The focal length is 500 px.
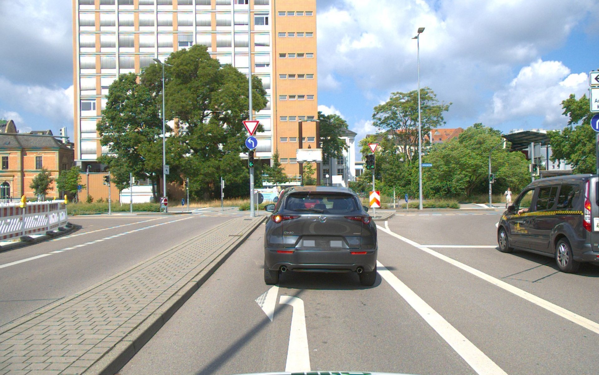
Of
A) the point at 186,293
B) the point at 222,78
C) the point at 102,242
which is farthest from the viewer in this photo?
the point at 222,78

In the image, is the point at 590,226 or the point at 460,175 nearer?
the point at 590,226

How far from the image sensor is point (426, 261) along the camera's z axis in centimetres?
1074

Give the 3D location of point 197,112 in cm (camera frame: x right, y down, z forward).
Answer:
(-1319, -835, 6193)

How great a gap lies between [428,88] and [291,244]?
7670 cm

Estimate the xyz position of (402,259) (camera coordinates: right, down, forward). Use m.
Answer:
(2.15, 1.57, 11.04)

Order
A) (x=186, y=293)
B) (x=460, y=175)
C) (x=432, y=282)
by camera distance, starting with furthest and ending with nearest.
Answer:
(x=460, y=175), (x=432, y=282), (x=186, y=293)

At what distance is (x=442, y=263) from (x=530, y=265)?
5.71 feet

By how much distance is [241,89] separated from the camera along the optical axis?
67452 millimetres

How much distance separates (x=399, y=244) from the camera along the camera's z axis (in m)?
14.1

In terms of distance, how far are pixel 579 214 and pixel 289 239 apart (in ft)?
18.6

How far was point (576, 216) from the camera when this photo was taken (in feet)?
30.2

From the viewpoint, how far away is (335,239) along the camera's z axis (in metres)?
7.40

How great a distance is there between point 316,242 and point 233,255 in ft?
13.7

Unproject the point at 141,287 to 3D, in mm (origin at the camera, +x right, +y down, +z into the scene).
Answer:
(-2272, 1367, 7037)

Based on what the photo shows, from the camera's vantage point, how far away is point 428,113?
7587 cm

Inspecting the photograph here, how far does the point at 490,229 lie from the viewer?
63.8 ft

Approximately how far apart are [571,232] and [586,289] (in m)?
1.73

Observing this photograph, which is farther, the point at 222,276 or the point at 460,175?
the point at 460,175

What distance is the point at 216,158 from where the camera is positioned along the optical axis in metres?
63.8

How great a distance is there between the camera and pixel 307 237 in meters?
7.24

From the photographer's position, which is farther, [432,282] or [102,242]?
[102,242]

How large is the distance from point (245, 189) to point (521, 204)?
59280 mm
